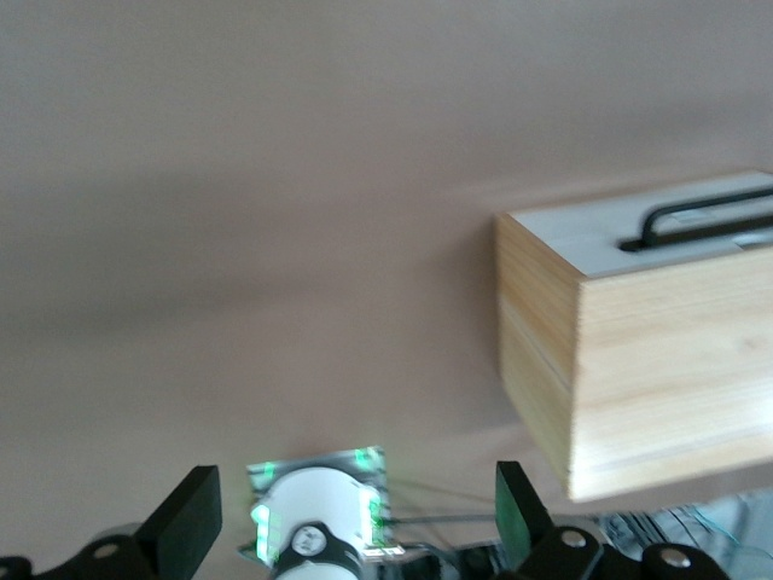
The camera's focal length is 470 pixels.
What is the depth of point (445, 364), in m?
0.640
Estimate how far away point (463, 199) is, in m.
0.543
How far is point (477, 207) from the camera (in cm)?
54.9
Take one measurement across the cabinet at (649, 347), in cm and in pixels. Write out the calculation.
True size ≈ 31.6 cm
Opposite edges: (623, 197), (673, 482)
Apparent size = √((673 − 623)² + (482 − 197)²) = 289 px
